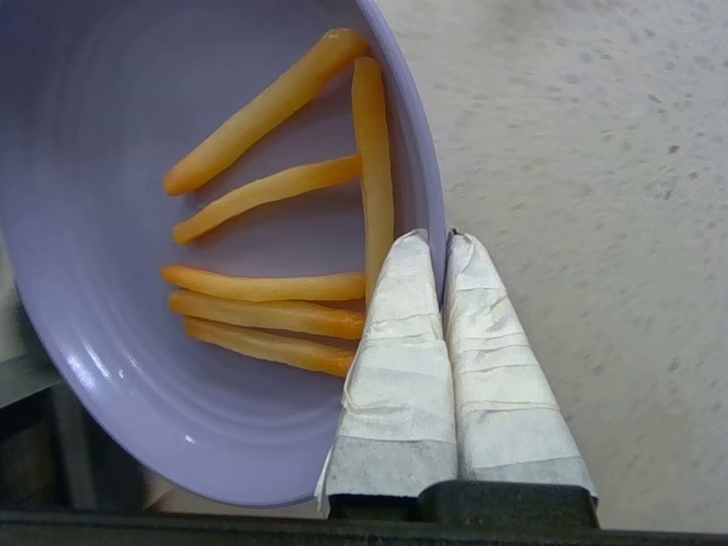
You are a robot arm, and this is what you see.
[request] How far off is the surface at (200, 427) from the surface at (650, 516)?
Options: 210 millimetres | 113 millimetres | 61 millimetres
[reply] 210 millimetres
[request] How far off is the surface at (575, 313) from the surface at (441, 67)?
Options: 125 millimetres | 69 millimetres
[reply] 125 millimetres
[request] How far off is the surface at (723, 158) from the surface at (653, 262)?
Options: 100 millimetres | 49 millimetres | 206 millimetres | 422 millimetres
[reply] 49 millimetres
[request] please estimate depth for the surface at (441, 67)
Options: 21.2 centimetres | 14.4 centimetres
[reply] 21.2 centimetres
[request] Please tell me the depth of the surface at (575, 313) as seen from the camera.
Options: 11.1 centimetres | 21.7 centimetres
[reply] 21.7 centimetres
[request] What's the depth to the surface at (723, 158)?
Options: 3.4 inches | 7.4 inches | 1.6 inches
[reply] 7.4 inches
